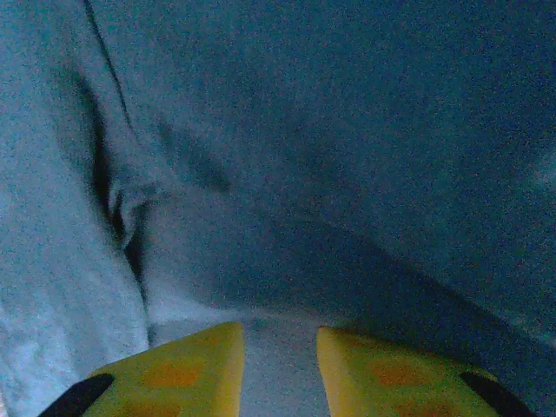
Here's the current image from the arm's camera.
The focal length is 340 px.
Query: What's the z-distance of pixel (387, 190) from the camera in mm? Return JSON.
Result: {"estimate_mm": 66}
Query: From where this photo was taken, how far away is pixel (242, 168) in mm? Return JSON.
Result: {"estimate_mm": 76}
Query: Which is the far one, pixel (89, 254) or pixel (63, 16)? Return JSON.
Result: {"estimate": "pixel (89, 254)"}
